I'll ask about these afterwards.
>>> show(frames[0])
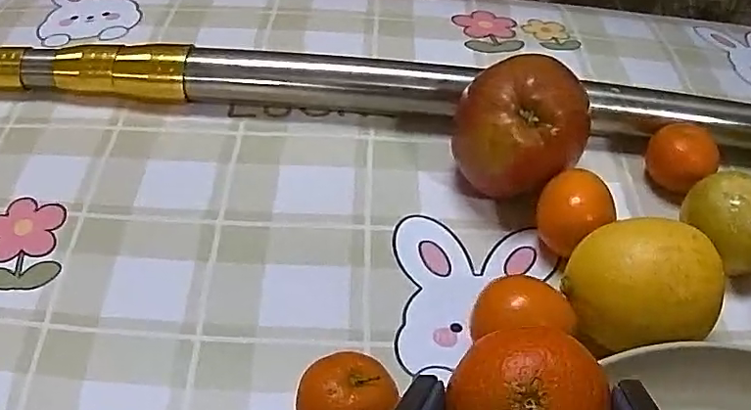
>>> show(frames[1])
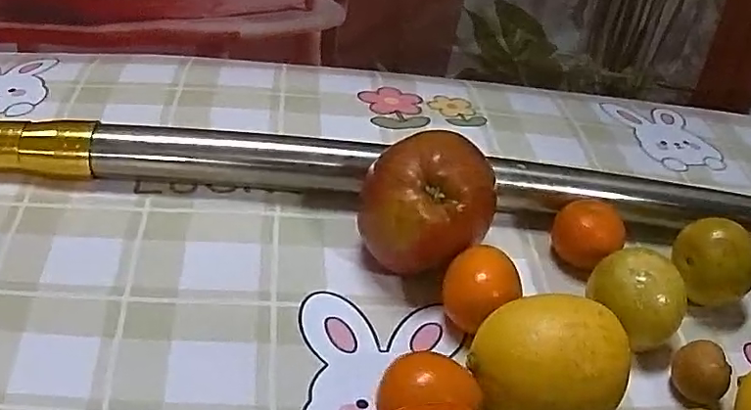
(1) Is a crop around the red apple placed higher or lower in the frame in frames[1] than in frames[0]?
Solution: Lower.
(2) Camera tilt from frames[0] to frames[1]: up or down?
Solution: Up.
